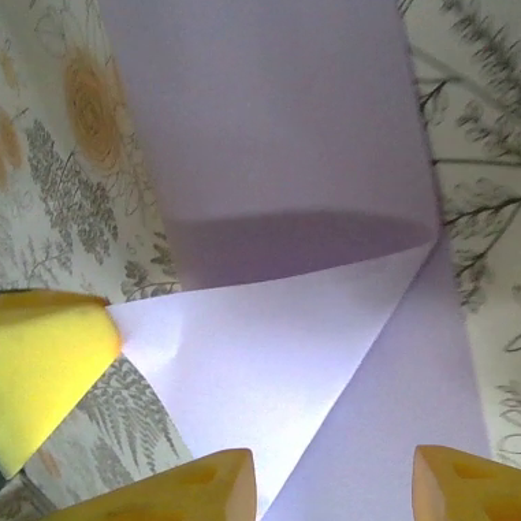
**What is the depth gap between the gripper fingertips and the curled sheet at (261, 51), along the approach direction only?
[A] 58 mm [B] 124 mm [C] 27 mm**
A

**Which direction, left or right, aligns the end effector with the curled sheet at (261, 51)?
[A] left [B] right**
A

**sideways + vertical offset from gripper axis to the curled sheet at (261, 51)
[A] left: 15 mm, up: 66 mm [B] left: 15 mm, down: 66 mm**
A

